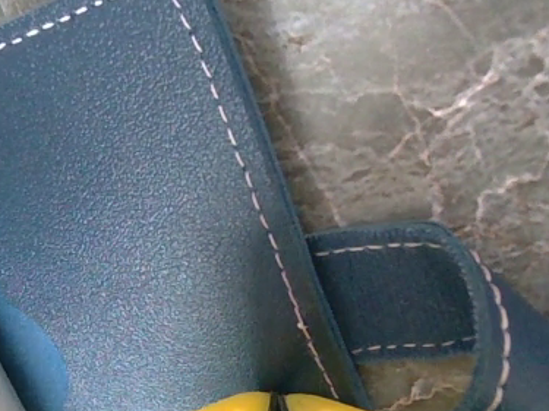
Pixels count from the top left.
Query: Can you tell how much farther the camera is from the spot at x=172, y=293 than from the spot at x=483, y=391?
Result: About 2.7 centimeters.
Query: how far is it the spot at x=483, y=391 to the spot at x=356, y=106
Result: About 3.6 centimeters.
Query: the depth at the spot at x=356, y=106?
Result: About 7.1 centimeters.
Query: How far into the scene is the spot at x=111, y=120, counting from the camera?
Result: About 8.1 centimeters.
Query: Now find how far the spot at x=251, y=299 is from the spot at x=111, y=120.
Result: About 3.2 centimeters.
